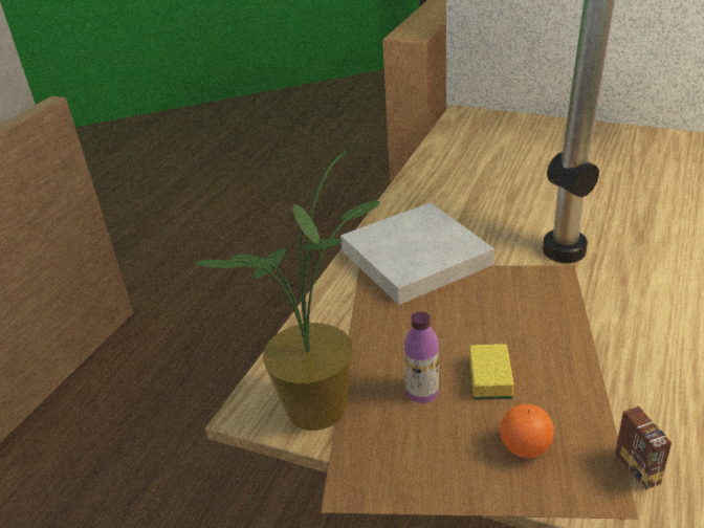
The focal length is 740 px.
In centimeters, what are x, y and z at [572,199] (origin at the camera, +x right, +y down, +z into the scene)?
(43.3, -12.7, 143.2)

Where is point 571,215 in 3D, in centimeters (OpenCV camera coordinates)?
(43.7, -9.7, 145.2)

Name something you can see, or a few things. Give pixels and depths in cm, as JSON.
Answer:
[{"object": "sponge", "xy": [490, 372], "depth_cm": 121.1}, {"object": "box", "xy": [416, 251], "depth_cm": 150.1}, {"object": "bottle", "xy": [421, 359], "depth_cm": 115.9}]

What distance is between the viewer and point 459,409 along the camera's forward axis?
1197mm

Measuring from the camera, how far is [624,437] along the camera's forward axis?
1.057 meters

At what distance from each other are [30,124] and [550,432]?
167.0cm

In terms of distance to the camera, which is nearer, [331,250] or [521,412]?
[521,412]

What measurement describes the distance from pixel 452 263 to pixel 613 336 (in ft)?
1.108

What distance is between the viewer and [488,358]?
1.238m

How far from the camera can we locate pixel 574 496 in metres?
1.042

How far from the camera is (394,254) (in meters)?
1.501

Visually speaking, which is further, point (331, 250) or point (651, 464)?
point (331, 250)

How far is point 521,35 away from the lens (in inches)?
78.57

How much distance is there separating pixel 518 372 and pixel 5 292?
1509 millimetres

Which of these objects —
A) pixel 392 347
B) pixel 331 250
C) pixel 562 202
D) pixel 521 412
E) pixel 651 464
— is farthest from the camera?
pixel 331 250

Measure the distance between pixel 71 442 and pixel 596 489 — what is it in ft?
5.301

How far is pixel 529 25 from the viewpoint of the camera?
6.471 feet

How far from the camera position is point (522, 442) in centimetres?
106.5
